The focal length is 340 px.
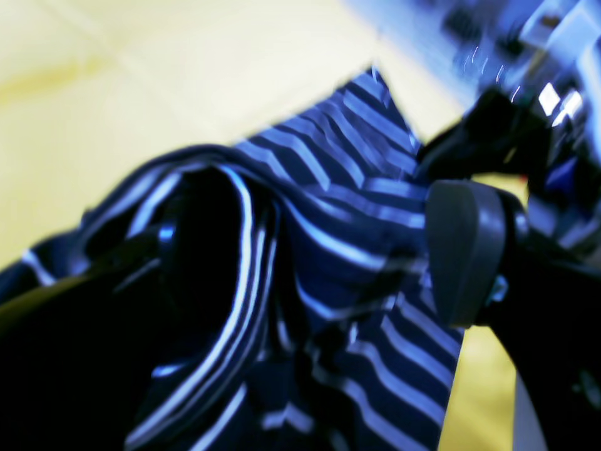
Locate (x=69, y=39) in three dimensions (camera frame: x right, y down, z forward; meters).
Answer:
(-0.151, -0.122, 0.240)

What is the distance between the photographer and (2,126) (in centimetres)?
18.9

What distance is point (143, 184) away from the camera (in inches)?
7.98

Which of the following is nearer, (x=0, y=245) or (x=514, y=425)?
(x=0, y=245)

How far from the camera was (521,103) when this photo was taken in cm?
23.6

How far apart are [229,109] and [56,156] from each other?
0.12 m

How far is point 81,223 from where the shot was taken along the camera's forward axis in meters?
0.18

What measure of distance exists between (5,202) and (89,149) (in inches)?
1.93

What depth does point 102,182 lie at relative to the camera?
0.20m

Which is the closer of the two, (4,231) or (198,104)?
(4,231)

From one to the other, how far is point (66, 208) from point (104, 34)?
15.0 cm

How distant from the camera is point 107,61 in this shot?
24.4 centimetres

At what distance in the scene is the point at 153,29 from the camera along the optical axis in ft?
0.93

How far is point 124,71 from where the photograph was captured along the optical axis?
246 mm

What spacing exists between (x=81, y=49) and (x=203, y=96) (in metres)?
0.08

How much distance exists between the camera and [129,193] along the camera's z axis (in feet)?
0.65

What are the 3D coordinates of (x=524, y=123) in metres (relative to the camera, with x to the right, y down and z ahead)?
(0.166, -0.076, 0.236)

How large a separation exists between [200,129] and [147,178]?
60mm

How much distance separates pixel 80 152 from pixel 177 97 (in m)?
0.08

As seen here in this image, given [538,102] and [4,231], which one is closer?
[4,231]

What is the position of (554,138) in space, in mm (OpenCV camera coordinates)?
(188, -65, 232)
